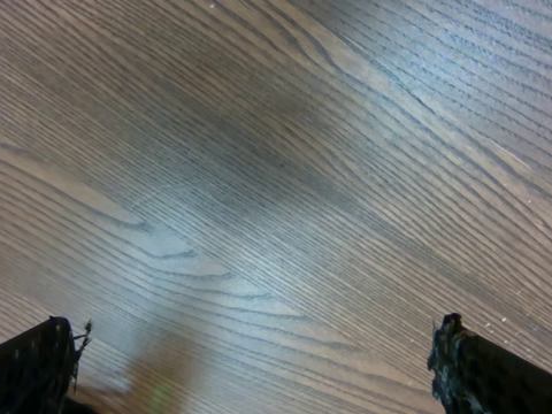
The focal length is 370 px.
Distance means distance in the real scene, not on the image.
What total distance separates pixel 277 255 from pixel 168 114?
0.381ft

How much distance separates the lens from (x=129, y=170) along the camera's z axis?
24.0 centimetres

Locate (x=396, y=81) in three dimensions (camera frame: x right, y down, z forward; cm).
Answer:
(6.6, -6.9, 20.9)

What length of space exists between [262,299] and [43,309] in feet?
0.595

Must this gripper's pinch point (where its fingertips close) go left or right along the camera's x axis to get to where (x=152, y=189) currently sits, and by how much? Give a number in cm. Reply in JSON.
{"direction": "left", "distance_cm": 7.7}

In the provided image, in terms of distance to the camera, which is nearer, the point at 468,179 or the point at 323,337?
the point at 468,179

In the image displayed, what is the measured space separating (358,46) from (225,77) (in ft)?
0.246

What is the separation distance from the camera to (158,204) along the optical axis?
24.8 centimetres

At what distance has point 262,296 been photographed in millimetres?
270

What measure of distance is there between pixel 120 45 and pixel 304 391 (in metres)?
0.284

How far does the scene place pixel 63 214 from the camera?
0.257 meters

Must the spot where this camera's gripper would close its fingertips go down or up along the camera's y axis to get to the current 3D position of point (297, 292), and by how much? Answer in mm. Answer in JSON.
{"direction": "down", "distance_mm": 27}

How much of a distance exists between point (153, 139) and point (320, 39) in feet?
0.378

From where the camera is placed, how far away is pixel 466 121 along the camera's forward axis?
21.4 cm

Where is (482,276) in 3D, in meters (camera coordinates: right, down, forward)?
(0.136, 0.046, 0.251)

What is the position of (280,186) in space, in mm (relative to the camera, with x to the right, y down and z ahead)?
(2, -13, 237)

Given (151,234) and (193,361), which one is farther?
(193,361)

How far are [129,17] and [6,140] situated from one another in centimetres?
12.0

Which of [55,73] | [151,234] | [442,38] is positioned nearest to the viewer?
[442,38]

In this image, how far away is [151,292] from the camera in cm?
27.7

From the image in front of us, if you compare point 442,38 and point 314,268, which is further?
point 314,268

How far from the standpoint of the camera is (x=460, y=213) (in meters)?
0.236

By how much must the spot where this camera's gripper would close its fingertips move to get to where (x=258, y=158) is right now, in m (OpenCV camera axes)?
(-0.006, -0.064, 0.136)

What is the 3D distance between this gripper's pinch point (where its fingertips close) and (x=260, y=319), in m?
0.190

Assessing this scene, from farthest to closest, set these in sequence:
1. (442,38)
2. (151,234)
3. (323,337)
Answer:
(323,337) > (151,234) > (442,38)

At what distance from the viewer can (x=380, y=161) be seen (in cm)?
22.7

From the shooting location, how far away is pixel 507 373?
0.072 meters
